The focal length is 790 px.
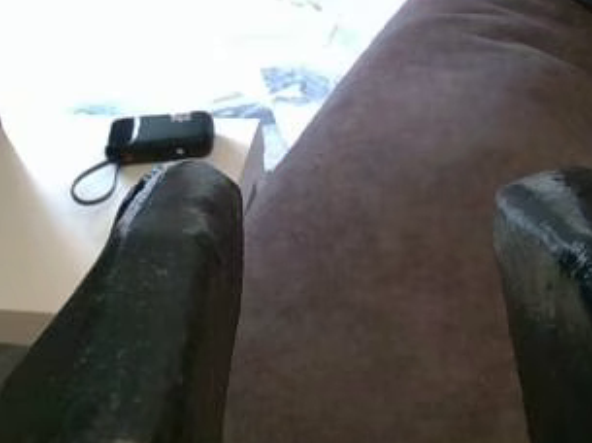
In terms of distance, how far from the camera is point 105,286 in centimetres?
7.0

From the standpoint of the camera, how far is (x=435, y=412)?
369mm

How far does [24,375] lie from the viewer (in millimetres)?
65

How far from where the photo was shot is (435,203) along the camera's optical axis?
0.461 meters

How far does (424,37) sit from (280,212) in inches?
10.20

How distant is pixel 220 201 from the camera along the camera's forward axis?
9.1 cm

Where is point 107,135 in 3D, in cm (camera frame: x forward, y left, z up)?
(92.2, 22.2, 10.3)

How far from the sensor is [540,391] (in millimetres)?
86

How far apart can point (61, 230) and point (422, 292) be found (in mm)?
515

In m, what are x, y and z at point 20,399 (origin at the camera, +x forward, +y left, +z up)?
(0.064, 0.022, -0.014)

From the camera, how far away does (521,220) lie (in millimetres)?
90

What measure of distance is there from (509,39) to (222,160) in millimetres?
376

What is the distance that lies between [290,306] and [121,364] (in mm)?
350

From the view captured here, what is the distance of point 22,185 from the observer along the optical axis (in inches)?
35.07

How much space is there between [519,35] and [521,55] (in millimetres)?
37

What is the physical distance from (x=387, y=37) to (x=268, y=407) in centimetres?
40.3

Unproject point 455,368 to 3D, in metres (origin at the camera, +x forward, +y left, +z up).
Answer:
(0.384, -0.077, -0.070)

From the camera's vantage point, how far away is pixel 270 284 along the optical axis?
1.393ft
